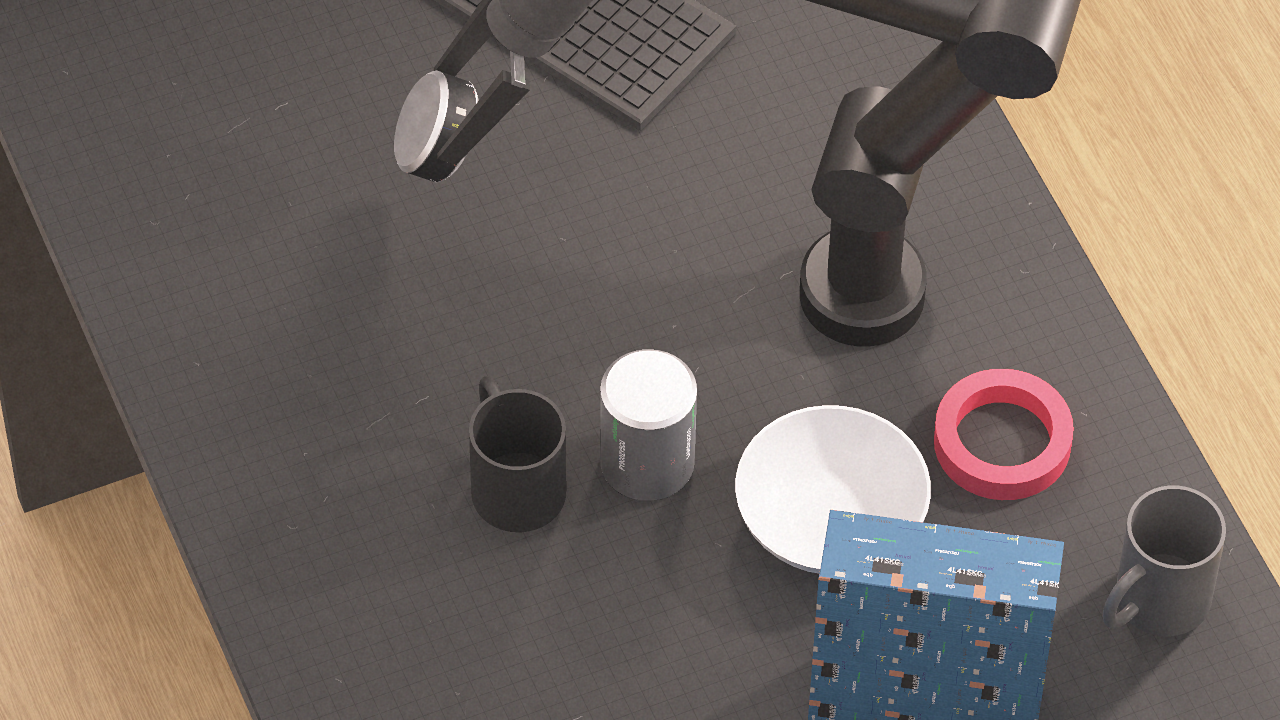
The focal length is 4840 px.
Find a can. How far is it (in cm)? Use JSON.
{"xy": [431, 124], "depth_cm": 382.2}
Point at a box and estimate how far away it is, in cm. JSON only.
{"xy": [931, 621], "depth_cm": 351.9}
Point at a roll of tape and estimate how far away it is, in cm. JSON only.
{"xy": [1005, 392], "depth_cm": 382.1}
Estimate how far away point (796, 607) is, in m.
3.73
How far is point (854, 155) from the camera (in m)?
3.69
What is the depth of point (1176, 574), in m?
3.64
